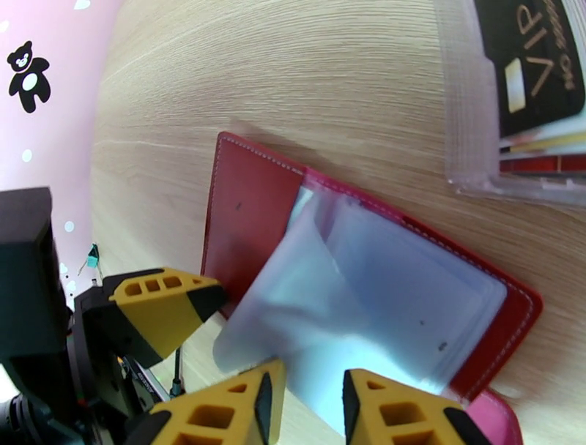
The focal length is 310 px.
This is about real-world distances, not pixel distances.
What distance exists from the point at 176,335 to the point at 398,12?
0.638ft

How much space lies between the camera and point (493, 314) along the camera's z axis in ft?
0.263

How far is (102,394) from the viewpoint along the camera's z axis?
3.50 inches

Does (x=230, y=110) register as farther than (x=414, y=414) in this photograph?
Yes

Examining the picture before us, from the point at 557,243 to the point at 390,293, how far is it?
0.203ft

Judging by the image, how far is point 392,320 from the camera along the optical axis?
10.3cm

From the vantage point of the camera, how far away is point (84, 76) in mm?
389

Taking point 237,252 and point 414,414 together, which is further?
point 237,252

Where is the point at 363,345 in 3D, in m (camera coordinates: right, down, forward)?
(0.023, 0.045, 0.112)

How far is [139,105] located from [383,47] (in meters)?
0.246

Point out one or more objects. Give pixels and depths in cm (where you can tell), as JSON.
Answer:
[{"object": "rack", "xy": [469, 110], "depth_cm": 8.2}, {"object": "black VIP card", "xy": [535, 66]}, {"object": "card holder", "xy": [249, 212], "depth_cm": 15.2}]

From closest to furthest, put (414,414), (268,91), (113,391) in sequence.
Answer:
(414,414) → (113,391) → (268,91)

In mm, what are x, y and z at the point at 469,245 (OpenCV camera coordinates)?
(54, 5, 89)

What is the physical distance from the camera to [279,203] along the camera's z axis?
5.40 inches

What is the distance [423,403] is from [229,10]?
0.699 feet

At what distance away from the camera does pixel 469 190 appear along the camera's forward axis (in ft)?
0.284

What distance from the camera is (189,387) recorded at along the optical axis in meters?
0.245

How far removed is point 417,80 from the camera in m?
0.091
